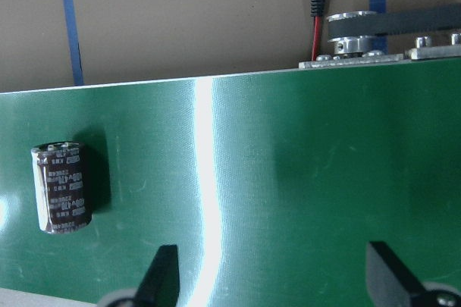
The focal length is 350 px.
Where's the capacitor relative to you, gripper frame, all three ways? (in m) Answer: left by 0.122, up by 0.032 and forward by 0.050
